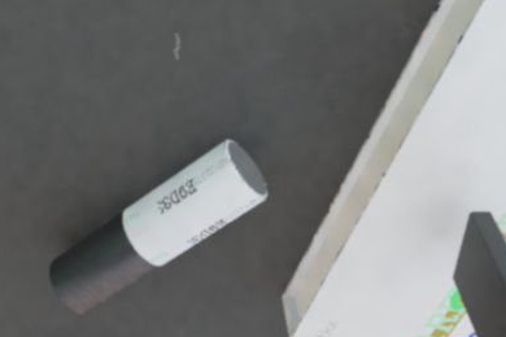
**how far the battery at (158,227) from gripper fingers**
Roughly 0.8 cm.

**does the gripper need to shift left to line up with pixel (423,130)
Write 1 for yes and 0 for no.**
0

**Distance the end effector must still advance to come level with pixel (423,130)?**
Roughly 0.5 cm.

